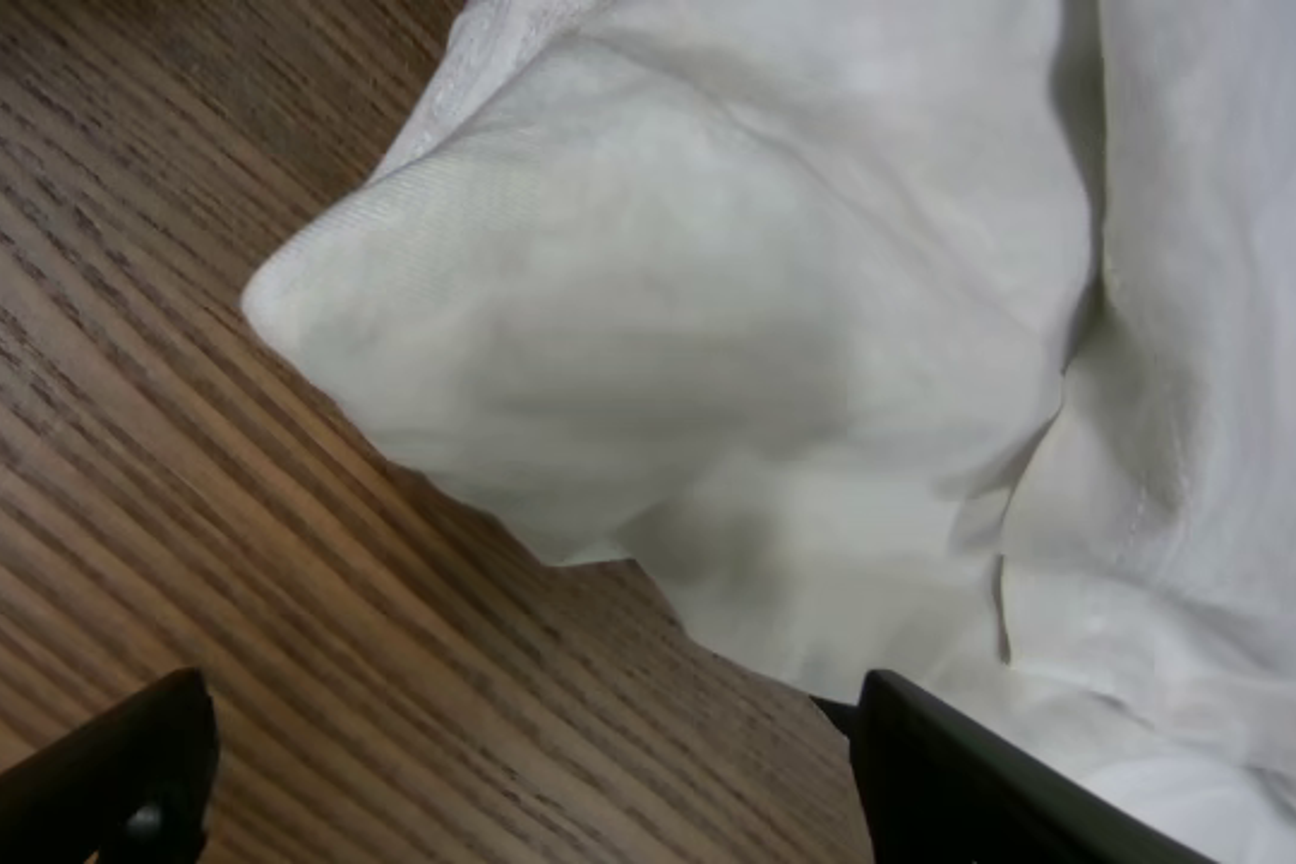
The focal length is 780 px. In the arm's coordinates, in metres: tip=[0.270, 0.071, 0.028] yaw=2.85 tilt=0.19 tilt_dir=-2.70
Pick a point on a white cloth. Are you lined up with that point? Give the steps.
White cloth: pixel (675, 303)
Going straight down, the gripper lands at: (501, 549)
Gap right in the picture ≈ 0.018 m
Gap up in the picture ≈ 0.048 m
Picture right, in the arm's axes = (cos(yaw), sin(yaw)) = (cos(2.85), sin(2.85)) = (-0.958, 0.287)
Picture up, in the arm's axes = (-sin(yaw), cos(yaw)) = (-0.287, -0.958)
Move = gap right * picture right + gap up * picture up = 0.018 * (-0.958, 0.287) + 0.048 * (-0.287, -0.958) = (-0.031, -0.041) m
New position = tip + move = (0.270, 0.071) + (-0.031, -0.041) = (0.239, 0.030) m
Length of the move = sqrt((-0.031)^2 + (-0.041)^2) = 0.051 m
Lined up (within 0.02 m)? 0.051 >= 0.02, so no
